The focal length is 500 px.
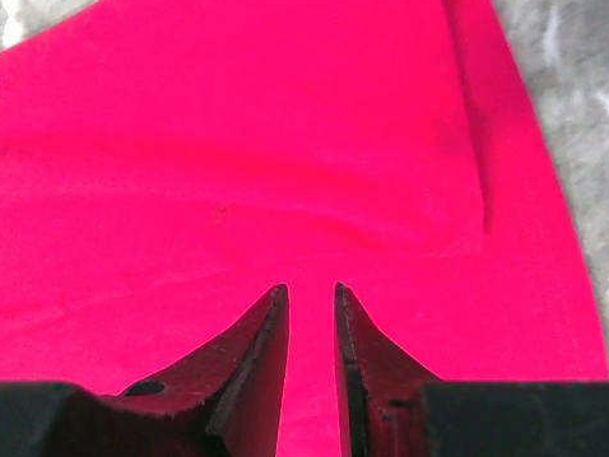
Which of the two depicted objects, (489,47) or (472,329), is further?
(472,329)

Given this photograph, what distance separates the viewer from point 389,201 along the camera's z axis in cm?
21.7

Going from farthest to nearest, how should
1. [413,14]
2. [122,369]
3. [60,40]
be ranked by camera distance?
[122,369], [60,40], [413,14]

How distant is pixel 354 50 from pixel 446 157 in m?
0.057

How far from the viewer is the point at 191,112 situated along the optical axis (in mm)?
215

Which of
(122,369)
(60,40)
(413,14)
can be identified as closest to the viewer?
(413,14)

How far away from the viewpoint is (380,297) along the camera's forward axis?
23.7cm

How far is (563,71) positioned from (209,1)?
0.457 ft

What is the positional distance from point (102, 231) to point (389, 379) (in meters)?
0.200

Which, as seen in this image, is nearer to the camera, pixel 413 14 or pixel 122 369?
pixel 413 14

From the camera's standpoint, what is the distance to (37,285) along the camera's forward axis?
262 mm

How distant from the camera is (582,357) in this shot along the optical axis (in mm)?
233

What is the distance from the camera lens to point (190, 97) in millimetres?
212

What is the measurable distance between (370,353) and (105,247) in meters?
0.191

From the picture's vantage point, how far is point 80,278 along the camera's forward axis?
0.842 ft

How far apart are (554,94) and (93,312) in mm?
240

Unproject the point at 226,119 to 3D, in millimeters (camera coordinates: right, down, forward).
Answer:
(-33, -46, 213)

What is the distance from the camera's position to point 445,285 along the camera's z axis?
229mm

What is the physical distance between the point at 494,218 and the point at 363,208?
5.7cm

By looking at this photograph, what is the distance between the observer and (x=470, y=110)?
197 mm

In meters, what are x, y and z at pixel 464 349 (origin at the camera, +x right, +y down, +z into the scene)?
(0.079, 0.059, 0.241)

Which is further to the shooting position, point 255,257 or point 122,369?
point 122,369

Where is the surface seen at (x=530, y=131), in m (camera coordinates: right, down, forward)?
(0.091, -0.039, 0.197)
